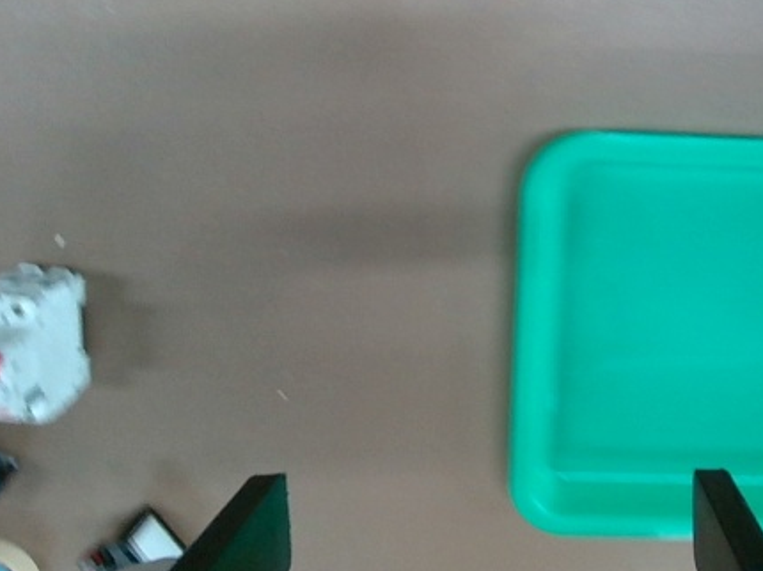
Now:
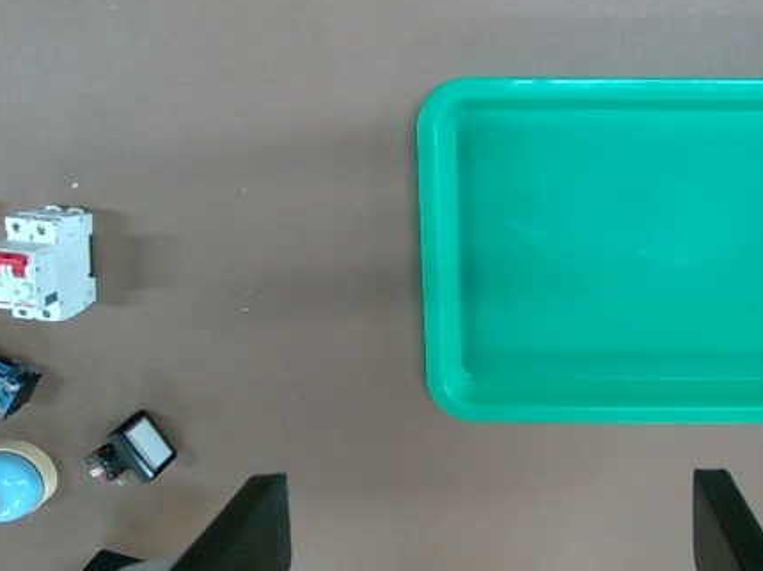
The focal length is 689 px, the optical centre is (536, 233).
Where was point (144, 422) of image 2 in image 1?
[152, 524]
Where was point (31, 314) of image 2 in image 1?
[6, 417]
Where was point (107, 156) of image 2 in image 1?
[103, 206]
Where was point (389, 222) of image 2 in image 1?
[469, 297]
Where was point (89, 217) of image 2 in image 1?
[79, 282]
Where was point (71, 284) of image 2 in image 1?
[58, 370]
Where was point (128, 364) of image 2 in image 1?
[131, 454]
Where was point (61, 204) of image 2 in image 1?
[40, 263]
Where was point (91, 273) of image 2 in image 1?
[83, 350]
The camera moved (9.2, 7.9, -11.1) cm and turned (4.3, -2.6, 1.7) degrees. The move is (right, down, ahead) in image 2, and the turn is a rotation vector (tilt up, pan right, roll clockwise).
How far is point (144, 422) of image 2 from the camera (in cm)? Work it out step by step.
In image 1: (152, 524)
Lens distortion: small
Without the rotation = (152, 524) rotated by (-4.3, 2.6, -1.7) degrees = (189, 590)
Shift in y = 590 - 422 = 168 px
Pixels from centre = 590 - 233 = 357 px
Depth = (focal length * move down - pixels from centre * move ahead) / shift = (689 * 7.9 - 357 * (-11.1)) / 168 = (5443.1 - (-3962.7)) / 168 = 9405.8 / 168 = 56.0 cm
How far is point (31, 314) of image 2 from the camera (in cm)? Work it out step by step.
In image 1: (6, 417)
Lens distortion: too large to triangulate
Depth ≈ 50.2 cm
